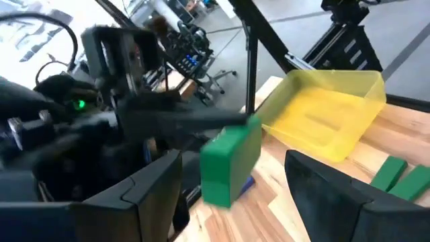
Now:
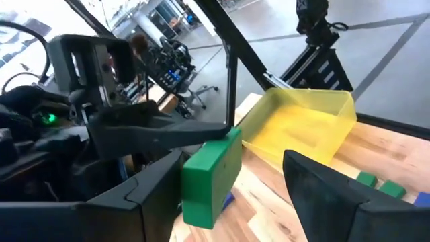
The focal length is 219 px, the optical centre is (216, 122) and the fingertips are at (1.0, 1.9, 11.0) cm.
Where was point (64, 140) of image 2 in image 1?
[95, 125]
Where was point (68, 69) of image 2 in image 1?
[100, 60]
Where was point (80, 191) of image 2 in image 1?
[110, 171]
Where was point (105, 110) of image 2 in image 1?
[131, 97]
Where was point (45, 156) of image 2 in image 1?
[79, 138]
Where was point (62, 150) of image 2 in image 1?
[93, 134]
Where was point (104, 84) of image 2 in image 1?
[131, 73]
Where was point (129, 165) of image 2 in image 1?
[152, 149]
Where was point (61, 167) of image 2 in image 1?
[93, 149]
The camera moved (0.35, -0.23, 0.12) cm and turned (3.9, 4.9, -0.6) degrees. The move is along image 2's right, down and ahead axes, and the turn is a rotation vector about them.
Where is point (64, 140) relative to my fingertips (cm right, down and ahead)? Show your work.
Match in image 1: (95, 125)
Lens distortion: small
Without the rotation = (95, 125) rotated by (-3.9, -4.9, 0.6) degrees = (69, 139)
Disparity in x = 69 - 64 = 5 px, too small to triangulate
Estimated depth ~ 15.1 cm
Right of the camera = (x - centre x) * depth / focal length = (64 - 216) * 15.1 / 219 = -10.5 cm
Down from the camera = (y - centre y) * depth / focal length = (140 - 122) * 15.1 / 219 = 1.2 cm
Offset = (right, down, depth) - fingertips = (-10.5, 1.2, 15.1) - (1.0, 1.9, 11.0) = (-11.5, -0.7, 4.1) cm
If I closed now, would that point be between the fingertips? no
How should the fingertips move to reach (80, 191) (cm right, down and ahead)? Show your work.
Match in image 1: (110, 171)
Lens distortion: small
Without the rotation = (110, 171) rotated by (-3.9, -4.9, 0.6) degrees = (83, 188)
Disparity in x = 83 - 80 = 3 px, too small to triangulate
Estimated depth ~ 14.8 cm
Right of the camera = (x - centre x) * depth / focal length = (80 - 216) * 14.8 / 219 = -9.2 cm
Down from the camera = (y - centre y) * depth / focal length = (191 - 122) * 14.8 / 219 = 4.7 cm
Offset = (right, down, depth) - fingertips = (-9.2, 4.7, 14.8) - (1.0, 1.9, 11.0) = (-10.2, 2.8, 3.8) cm
If I closed now, would that point be between the fingertips? no
